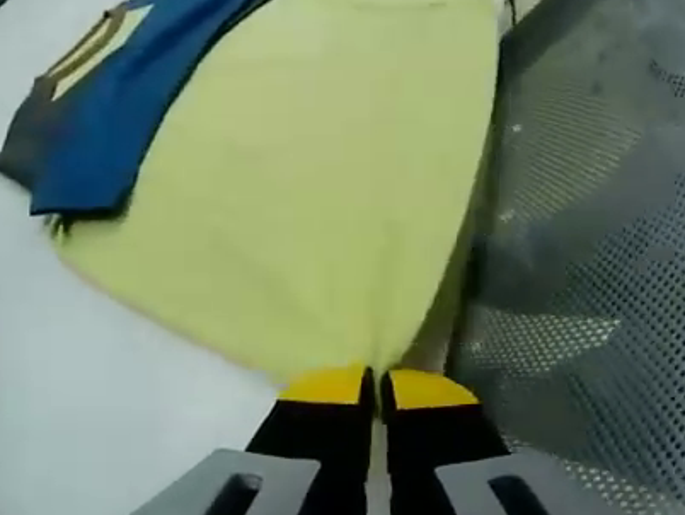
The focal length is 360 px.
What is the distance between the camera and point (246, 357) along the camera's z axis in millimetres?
158

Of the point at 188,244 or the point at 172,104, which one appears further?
the point at 172,104

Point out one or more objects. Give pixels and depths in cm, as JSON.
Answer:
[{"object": "large yellow cloth", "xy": [307, 156], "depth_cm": 20.1}, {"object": "folded blue garment", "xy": [128, 96], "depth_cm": 22.6}]

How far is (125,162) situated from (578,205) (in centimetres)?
26.8

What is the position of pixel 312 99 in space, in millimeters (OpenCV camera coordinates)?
(-21, -102, 221)

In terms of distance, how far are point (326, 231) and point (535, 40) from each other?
231 mm

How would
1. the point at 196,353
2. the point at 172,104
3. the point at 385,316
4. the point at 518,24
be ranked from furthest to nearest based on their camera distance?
the point at 518,24
the point at 172,104
the point at 196,353
the point at 385,316

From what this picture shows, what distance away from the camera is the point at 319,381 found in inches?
4.06

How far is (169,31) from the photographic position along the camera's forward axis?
25.3 cm

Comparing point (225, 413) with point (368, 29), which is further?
point (368, 29)

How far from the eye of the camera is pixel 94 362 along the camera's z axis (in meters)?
0.16

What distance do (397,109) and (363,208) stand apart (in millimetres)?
75

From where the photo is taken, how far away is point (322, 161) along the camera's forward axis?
19.8cm

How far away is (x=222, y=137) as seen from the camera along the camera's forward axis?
21.1 cm

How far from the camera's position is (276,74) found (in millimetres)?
233

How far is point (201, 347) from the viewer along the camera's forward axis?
16.3 centimetres

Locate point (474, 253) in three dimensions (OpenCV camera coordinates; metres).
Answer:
(0.074, -0.001, 0.194)

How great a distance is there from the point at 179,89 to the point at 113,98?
6.0cm
